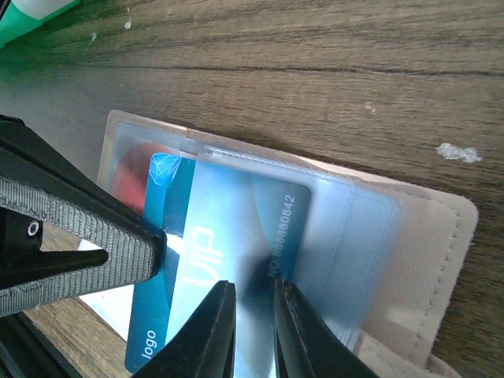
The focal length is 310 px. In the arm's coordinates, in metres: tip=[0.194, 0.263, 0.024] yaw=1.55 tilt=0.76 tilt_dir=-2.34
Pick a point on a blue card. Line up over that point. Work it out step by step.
Blue card: pixel (197, 260)
Going straight down, the gripper lands at: (264, 295)
Offset right in the image ≈ -0.023 m
Offset up in the image ≈ 0.010 m
Image right, in the arm's axes = (cos(yaw), sin(yaw)) = (cos(1.55), sin(1.55)) = (0.021, 1.000)
Image up, in the arm's axes = (-sin(yaw), cos(yaw)) = (-1.000, 0.021)
Move = offset right × image right + offset up × image up = -0.023 × (0.021, 1.000) + 0.010 × (-1.000, 0.021) = (-0.010, -0.023) m
Target = tip + move = (0.194, 0.263) + (-0.010, -0.023) = (0.184, 0.240) m
Length of the move = √((-0.010)² + (-0.023)²) = 0.025 m
Lined up before moving (within 0.02 m)? 0.025 ≥ 0.02, so no
